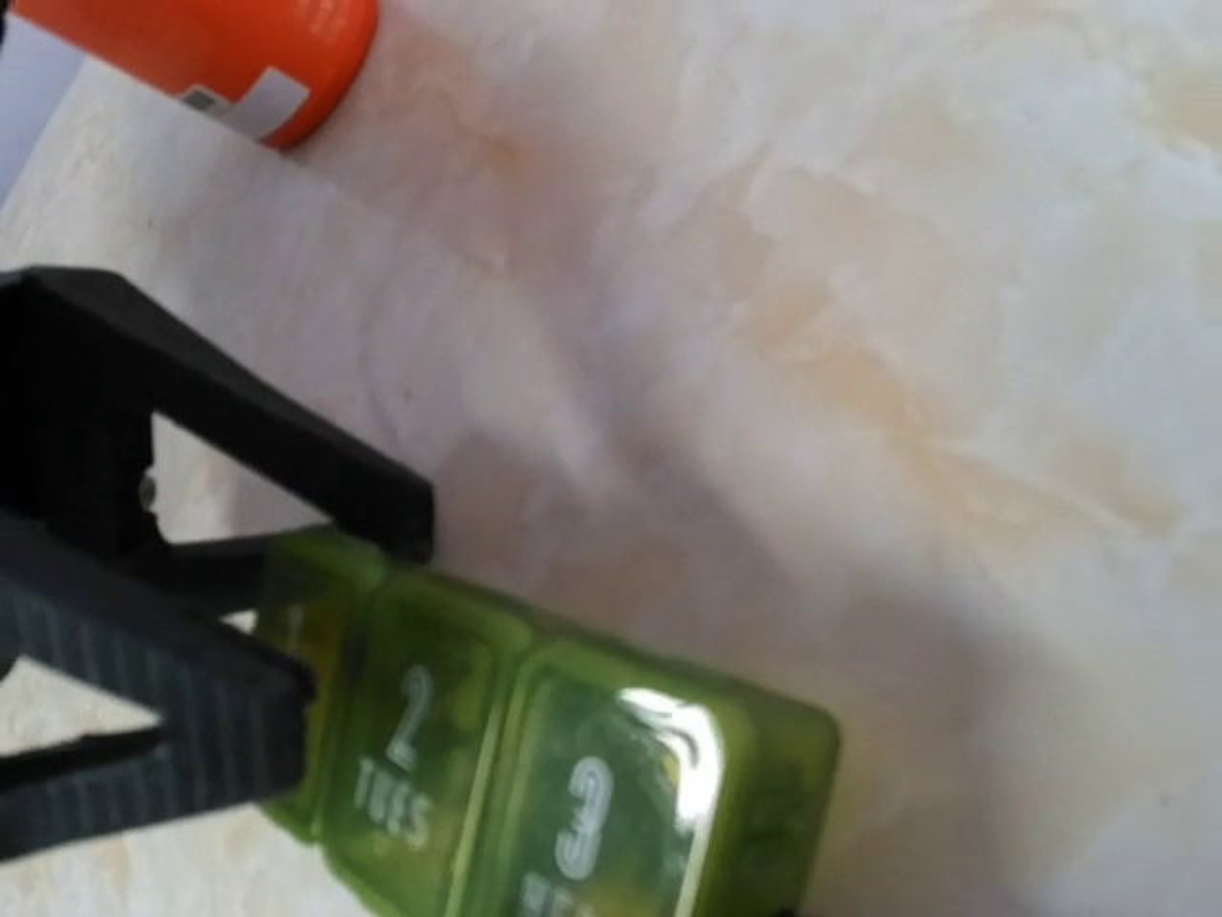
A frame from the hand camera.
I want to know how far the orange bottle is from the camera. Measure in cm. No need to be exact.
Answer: 22
